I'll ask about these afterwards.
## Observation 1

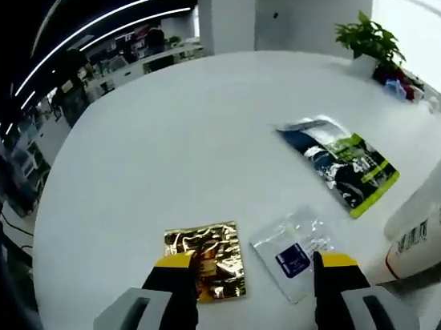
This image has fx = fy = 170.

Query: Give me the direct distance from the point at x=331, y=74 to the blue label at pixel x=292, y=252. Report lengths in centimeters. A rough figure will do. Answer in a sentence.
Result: They're about 64 cm apart.
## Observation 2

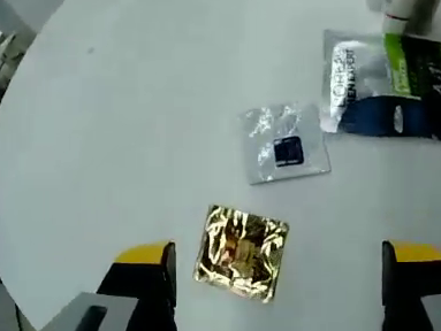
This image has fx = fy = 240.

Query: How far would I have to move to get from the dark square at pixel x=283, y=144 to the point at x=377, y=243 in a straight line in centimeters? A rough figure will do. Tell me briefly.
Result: 10 cm or so.
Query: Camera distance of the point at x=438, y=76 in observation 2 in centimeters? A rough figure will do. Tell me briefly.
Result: About 14 cm from the camera.
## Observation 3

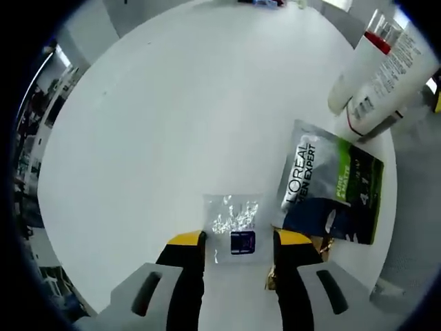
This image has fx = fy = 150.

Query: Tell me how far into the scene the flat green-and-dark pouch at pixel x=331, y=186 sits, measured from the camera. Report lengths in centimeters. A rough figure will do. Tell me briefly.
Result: 13 cm.
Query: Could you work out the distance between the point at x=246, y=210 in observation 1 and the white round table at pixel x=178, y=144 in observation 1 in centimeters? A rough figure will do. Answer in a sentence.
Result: It's about 13 cm.
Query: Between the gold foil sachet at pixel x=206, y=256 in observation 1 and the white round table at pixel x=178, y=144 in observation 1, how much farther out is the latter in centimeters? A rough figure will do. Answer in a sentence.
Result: The white round table at pixel x=178, y=144 in observation 1 is 11 cm farther back.
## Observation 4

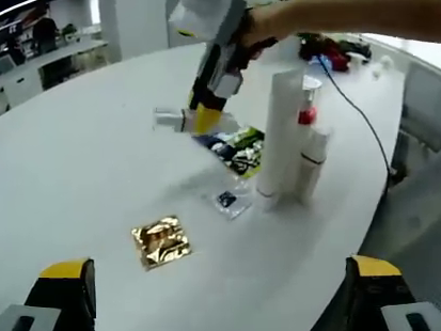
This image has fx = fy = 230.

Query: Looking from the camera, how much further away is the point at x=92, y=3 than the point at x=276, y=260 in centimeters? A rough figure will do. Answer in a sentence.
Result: The point at x=92, y=3 is 335 cm farther back.
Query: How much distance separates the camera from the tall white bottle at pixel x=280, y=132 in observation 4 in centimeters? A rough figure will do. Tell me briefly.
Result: Roughly 22 cm from the viewpoint.
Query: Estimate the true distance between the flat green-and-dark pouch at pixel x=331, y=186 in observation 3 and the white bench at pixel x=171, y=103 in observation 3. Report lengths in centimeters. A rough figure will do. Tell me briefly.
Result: About 21 cm.
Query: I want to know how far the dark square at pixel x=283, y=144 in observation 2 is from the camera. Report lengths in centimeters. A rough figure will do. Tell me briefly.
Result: 18 cm from the camera.
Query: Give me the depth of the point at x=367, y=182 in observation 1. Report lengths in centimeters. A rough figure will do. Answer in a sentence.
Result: I'd estimate 14 cm.
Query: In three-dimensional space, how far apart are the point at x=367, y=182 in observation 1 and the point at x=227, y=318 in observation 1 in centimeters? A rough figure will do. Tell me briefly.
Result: Close to 19 cm.
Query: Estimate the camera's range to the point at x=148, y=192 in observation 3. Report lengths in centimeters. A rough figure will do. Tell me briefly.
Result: 13 cm.
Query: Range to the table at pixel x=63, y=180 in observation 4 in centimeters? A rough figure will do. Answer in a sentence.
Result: The depth is 34 cm.
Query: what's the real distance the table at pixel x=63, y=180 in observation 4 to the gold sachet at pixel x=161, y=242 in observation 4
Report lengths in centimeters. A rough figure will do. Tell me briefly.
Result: 24 cm or so.
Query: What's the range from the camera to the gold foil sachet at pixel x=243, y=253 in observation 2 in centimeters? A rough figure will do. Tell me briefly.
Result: Looks like 17 cm.
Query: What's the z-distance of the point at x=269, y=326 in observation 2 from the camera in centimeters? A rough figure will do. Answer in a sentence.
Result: Its depth is about 15 cm.
